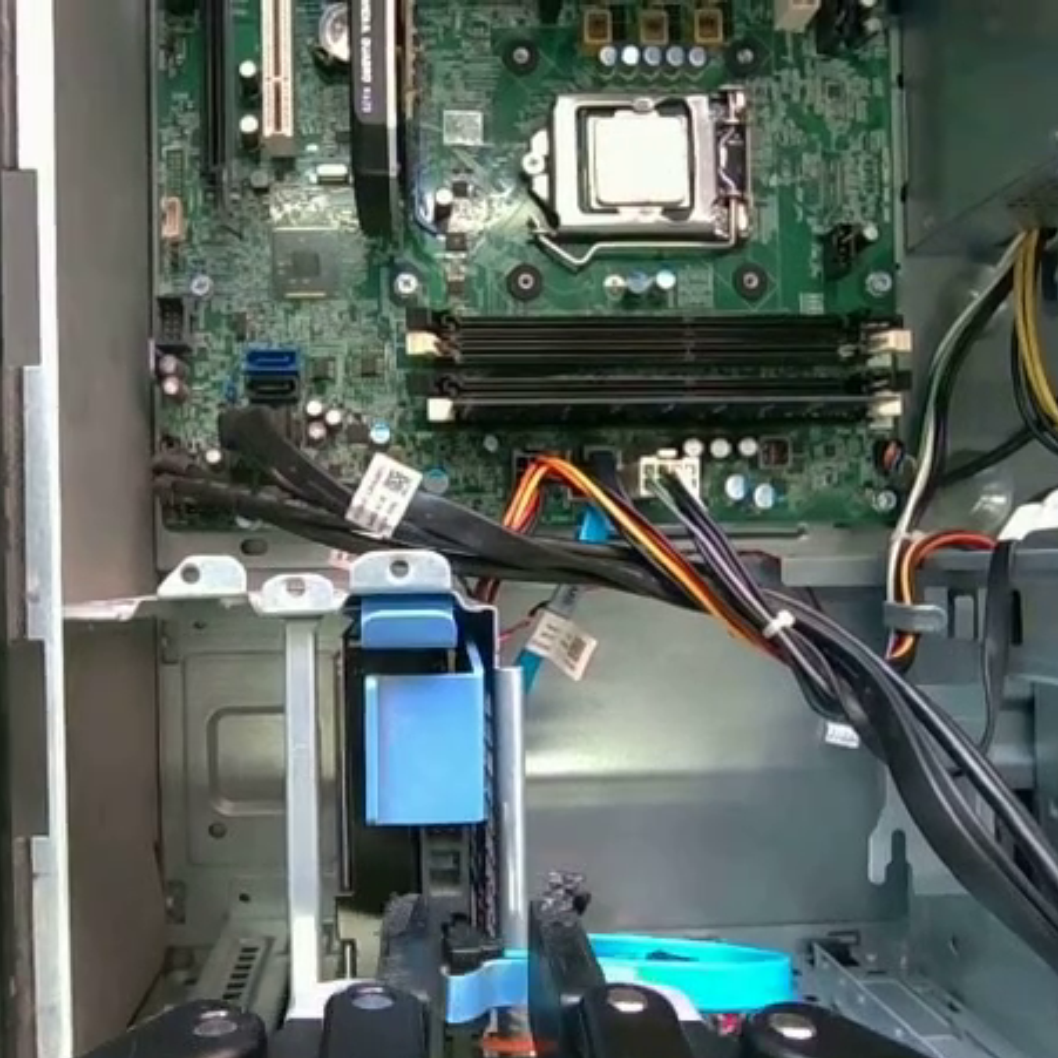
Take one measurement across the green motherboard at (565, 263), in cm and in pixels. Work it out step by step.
Real size ~ 24.5 cm
Edges: (158, 263), (897, 263)
Apparent size = 897 - 158 = 739 px
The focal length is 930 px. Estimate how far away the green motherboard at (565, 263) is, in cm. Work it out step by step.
Distance from the camera = focal length * real size / apparent size = 930 * 24.5 / 739 = 30.8 cm
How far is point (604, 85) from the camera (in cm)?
30.4
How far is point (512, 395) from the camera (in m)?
0.288
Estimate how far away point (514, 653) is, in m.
0.270
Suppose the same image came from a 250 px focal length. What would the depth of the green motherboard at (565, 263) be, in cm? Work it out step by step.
Distance from the camera = focal length * real size / apparent size = 250 * 24.5 / 739 = 8.3 cm
